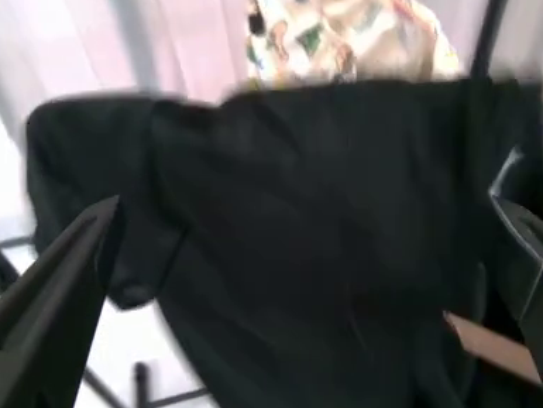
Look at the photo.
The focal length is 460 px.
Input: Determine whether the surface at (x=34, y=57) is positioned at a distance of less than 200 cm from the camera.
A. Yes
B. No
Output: A
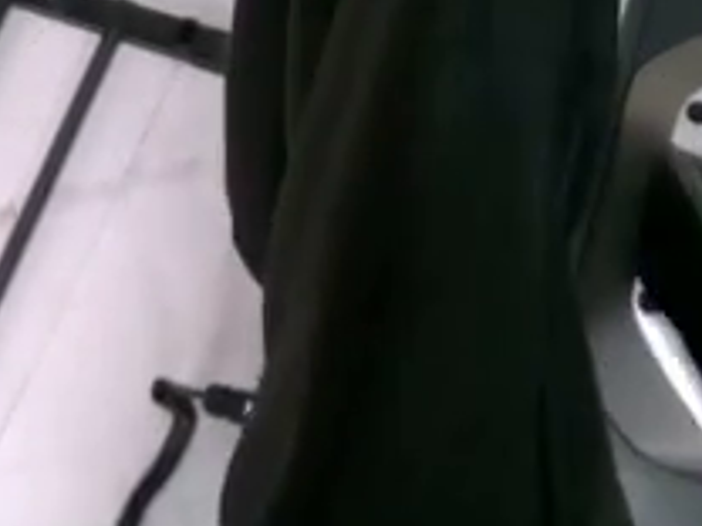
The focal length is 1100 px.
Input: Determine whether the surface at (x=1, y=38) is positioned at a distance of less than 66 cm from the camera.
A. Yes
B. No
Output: B
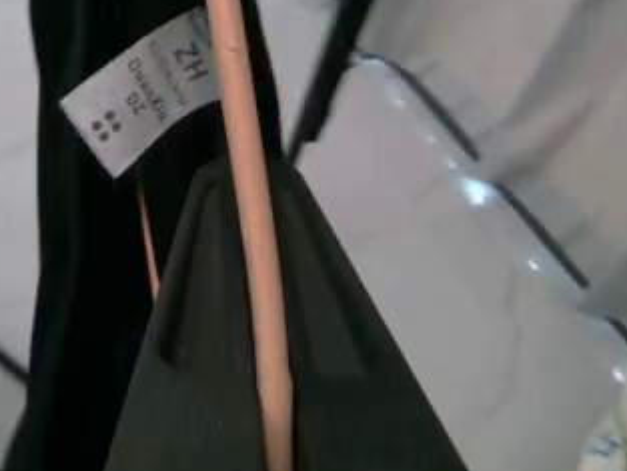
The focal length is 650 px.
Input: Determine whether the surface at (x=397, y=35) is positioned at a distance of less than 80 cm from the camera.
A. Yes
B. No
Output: B
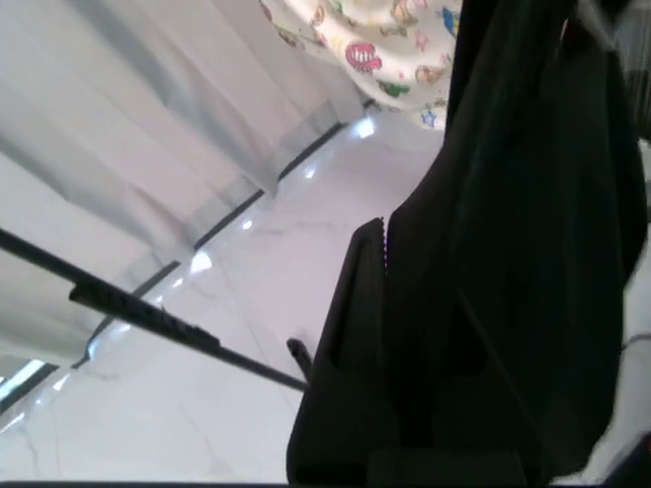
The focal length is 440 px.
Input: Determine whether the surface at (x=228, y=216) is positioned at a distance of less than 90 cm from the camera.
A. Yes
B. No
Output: B
